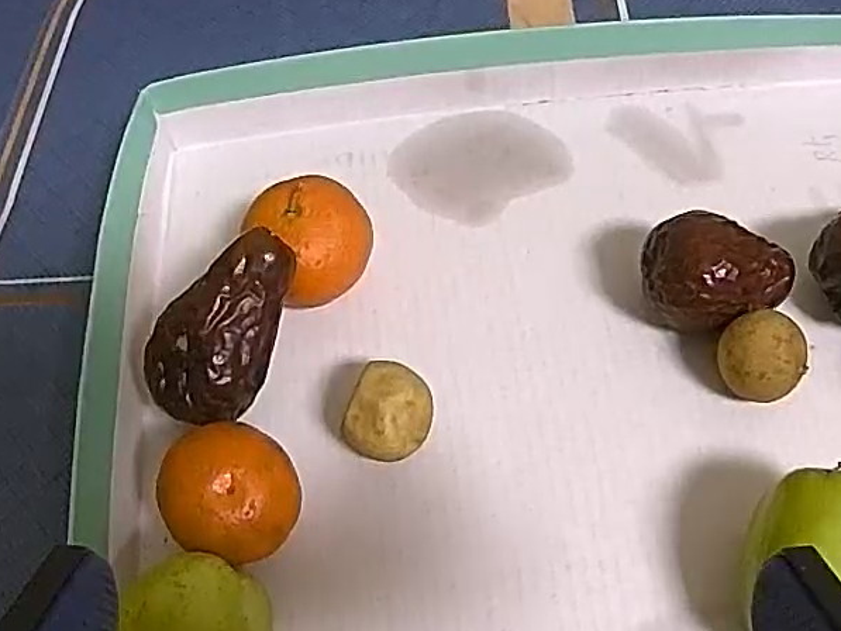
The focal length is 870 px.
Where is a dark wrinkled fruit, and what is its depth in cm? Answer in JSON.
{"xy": [219, 328], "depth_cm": 21.5}
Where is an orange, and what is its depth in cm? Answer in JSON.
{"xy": [230, 490], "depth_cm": 19.6}
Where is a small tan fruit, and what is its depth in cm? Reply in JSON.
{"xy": [388, 410], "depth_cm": 21.3}
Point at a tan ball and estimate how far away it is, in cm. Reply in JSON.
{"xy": [761, 354], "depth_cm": 21.2}
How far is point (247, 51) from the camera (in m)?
0.323
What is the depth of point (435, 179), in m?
0.281
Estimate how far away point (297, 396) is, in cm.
23.9
